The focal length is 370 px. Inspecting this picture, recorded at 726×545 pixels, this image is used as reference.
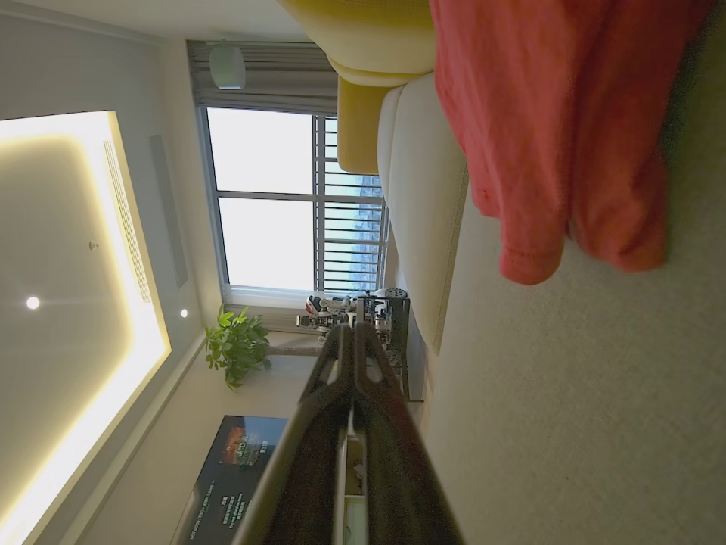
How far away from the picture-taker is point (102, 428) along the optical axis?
8.454ft

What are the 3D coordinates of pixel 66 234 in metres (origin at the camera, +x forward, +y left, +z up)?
(2.379, 1.961, 0.256)

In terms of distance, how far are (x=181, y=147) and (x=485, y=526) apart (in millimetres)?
4204

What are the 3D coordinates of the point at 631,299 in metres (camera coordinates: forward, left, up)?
(0.164, -0.116, -0.012)

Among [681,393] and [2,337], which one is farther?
[2,337]

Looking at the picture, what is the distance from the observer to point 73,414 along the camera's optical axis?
241.1cm

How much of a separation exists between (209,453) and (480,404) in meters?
3.243

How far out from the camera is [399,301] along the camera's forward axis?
3129mm

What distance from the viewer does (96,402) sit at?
2631 millimetres

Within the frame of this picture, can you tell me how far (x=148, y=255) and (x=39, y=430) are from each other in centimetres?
169.3

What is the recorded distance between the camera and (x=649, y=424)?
0.150m

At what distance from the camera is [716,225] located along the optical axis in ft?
0.426

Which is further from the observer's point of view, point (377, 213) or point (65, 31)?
point (377, 213)

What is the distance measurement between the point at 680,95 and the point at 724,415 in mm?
117

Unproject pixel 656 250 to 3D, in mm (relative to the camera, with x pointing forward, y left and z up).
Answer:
(152, -117, 8)

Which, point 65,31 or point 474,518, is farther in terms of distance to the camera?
point 65,31

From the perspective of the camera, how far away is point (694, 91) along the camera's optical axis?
0.460 feet

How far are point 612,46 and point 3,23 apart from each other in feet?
9.614

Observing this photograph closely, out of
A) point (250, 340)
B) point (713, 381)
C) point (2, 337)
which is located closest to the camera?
point (713, 381)

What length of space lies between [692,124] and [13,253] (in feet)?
9.197

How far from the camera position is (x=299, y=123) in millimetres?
3885

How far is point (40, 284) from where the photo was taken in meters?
2.174

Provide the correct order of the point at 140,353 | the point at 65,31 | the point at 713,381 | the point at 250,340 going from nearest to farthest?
1. the point at 713,381
2. the point at 65,31
3. the point at 140,353
4. the point at 250,340
